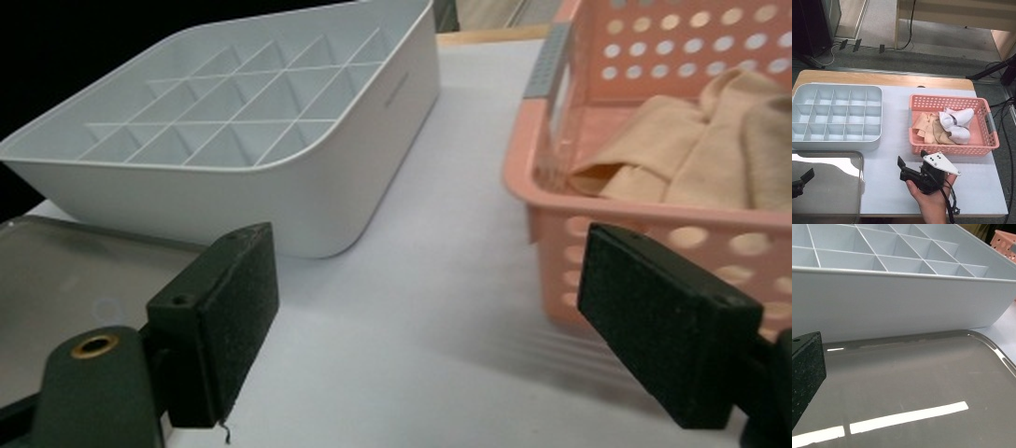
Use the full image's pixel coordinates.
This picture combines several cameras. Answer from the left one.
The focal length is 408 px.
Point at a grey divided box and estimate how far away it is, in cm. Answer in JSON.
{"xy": [325, 187], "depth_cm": 21.4}
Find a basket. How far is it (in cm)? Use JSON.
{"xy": [561, 215], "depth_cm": 13.4}
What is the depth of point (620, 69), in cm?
27.6
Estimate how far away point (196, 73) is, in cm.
40.7
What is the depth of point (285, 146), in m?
0.27
